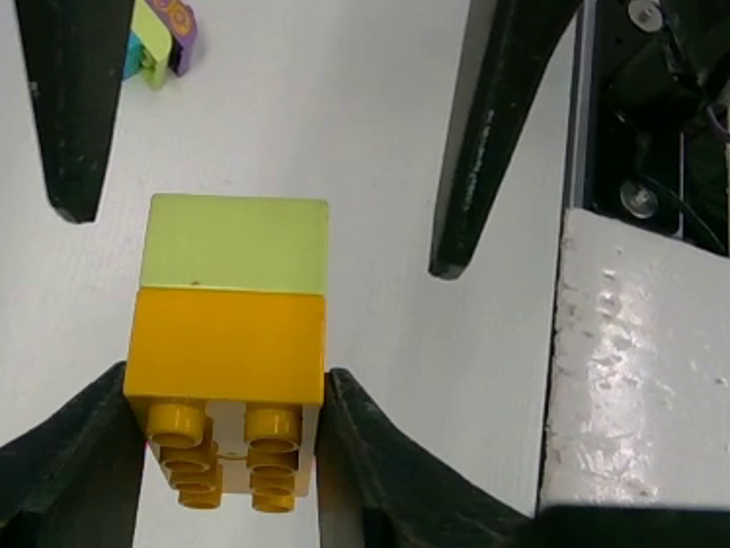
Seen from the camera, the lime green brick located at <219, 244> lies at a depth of 5 inches.
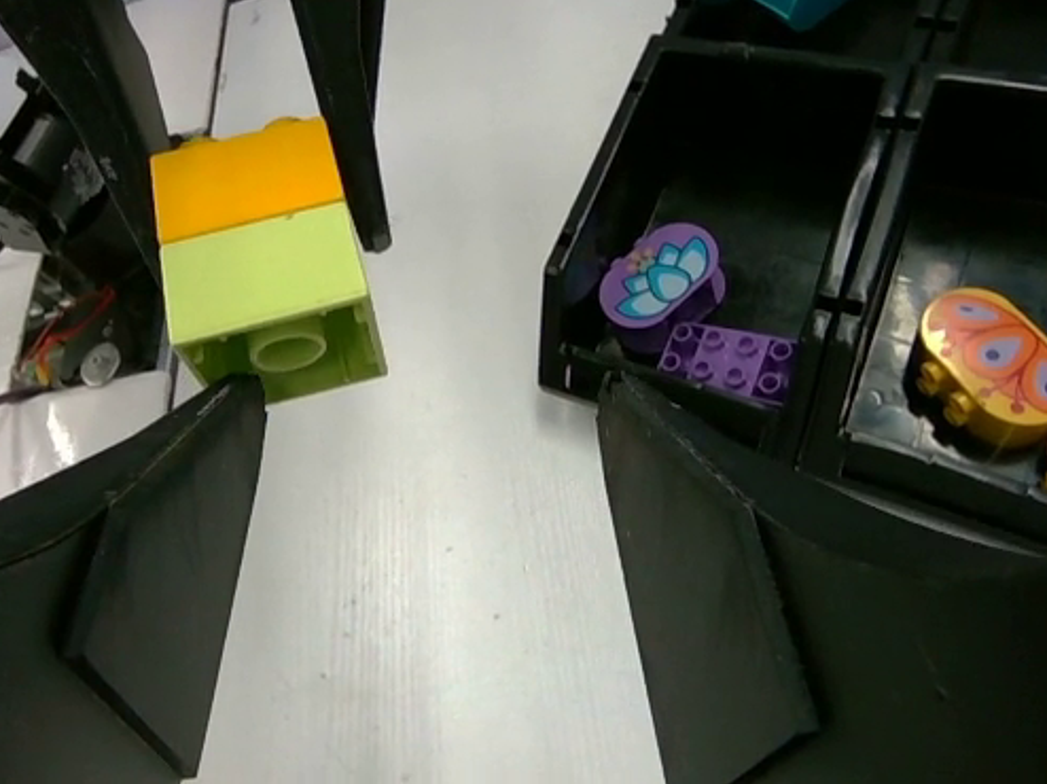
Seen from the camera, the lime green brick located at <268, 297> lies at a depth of 5 inches.
